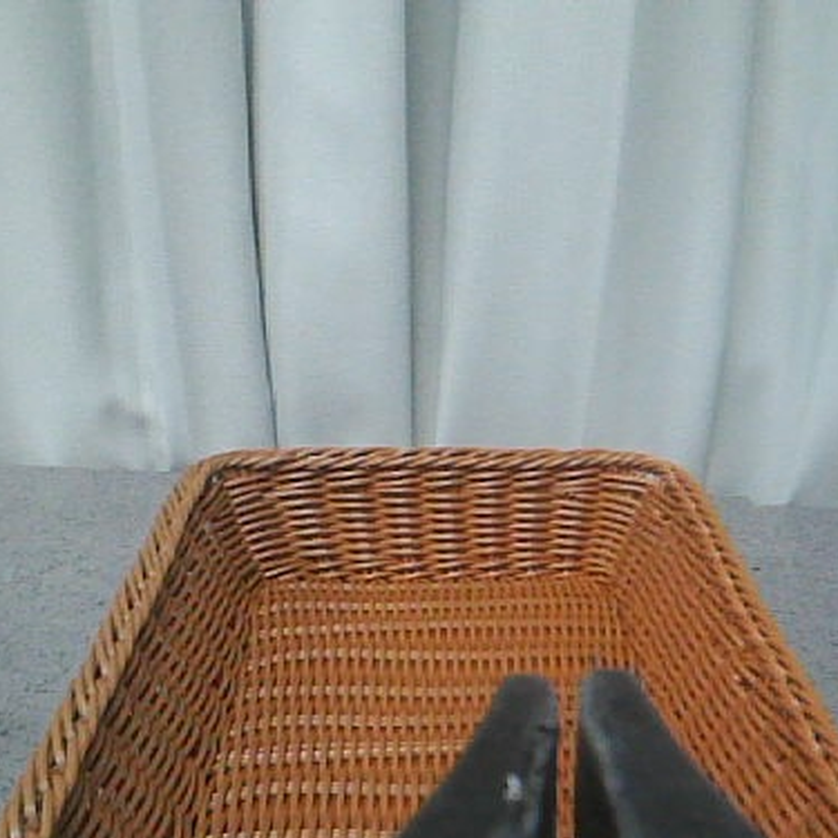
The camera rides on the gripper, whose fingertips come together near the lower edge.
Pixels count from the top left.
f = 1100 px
fingers to the brown basket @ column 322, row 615 how far
[m] Roughly is fine. 0.40 metres
